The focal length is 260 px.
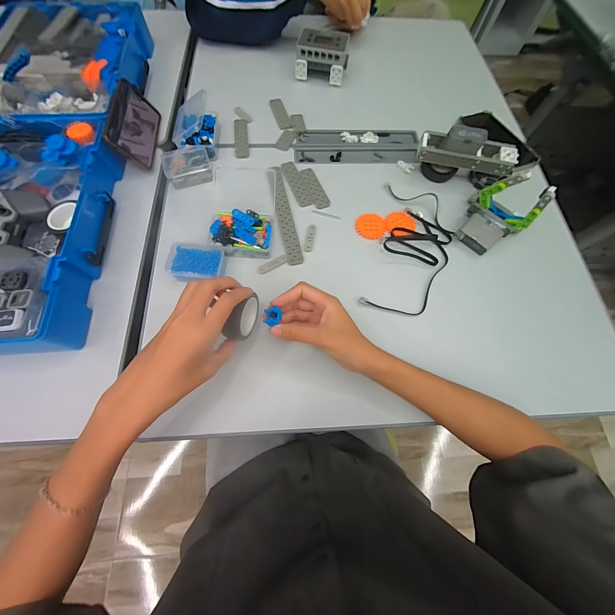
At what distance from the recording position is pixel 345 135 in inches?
20.37

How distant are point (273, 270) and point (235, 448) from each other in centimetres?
30.4

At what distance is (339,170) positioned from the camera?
0.475 m

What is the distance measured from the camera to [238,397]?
0.348 meters

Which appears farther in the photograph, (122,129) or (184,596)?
(122,129)

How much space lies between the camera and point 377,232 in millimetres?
433

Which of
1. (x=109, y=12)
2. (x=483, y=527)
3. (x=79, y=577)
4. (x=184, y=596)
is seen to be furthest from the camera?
(x=79, y=577)

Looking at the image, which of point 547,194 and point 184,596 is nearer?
point 184,596

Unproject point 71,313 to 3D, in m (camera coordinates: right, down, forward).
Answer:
(-0.301, 0.008, 0.334)

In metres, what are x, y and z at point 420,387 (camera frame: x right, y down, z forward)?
(0.131, 0.092, 0.302)

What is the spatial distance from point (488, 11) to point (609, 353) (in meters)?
2.168

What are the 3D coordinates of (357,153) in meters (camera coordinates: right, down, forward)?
(0.097, -0.297, 0.505)

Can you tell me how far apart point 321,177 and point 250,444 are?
0.479 meters

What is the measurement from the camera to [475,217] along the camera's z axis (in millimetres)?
424

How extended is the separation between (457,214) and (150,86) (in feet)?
2.194

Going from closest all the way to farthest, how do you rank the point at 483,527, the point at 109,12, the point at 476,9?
the point at 483,527
the point at 109,12
the point at 476,9

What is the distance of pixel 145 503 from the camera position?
784mm

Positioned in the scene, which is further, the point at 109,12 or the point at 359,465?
the point at 109,12

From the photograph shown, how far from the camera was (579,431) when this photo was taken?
883mm

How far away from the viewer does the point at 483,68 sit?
59.4 cm

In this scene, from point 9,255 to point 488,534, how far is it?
0.648 metres

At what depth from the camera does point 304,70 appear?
0.553 m

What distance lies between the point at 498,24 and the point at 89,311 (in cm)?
255.0
